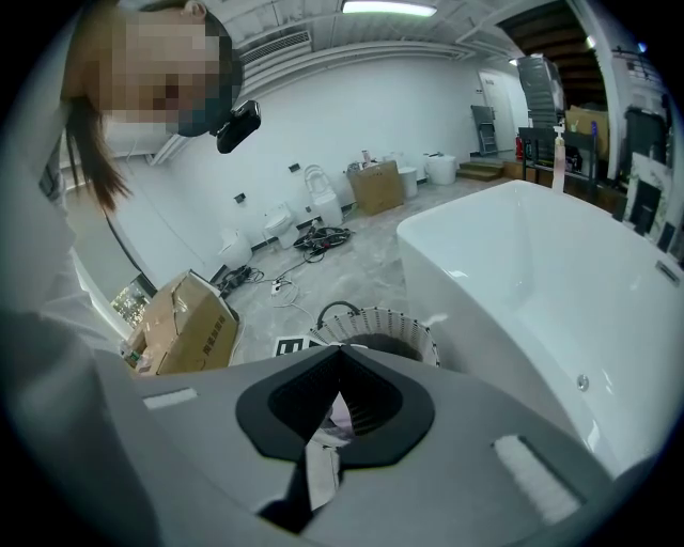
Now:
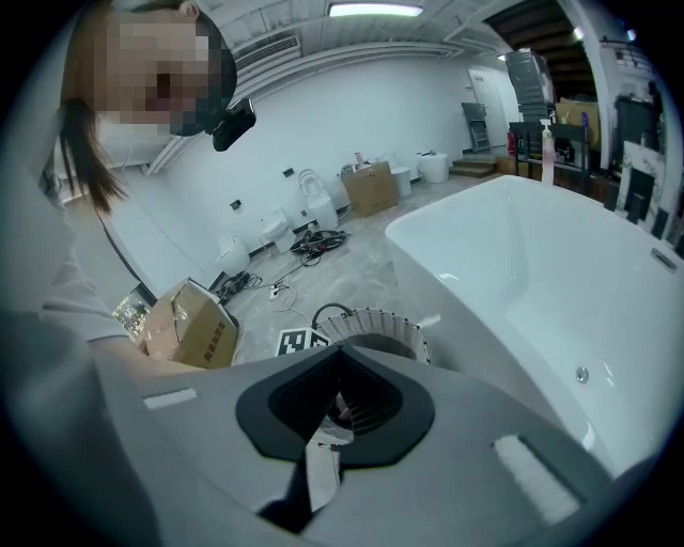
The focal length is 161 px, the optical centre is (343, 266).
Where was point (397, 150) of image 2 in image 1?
[404, 149]
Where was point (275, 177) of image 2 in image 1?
[280, 172]
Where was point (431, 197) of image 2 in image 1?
[437, 198]
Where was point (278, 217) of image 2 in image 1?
[282, 212]
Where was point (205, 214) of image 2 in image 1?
[209, 206]
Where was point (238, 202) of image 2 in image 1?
[243, 196]
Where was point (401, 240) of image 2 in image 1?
[413, 239]
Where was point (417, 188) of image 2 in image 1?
[423, 189]
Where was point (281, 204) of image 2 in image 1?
[286, 199]
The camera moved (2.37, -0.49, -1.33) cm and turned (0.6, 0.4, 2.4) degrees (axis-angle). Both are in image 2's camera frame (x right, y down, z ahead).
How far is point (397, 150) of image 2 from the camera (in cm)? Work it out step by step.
In image 1: (404, 149)
Lens distortion: too large to triangulate
Depth by eye ~ 248.0 cm
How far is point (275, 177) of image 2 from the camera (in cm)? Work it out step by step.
In image 1: (280, 172)
Lens distortion: too large to triangulate
Depth by eye ~ 241.8 cm
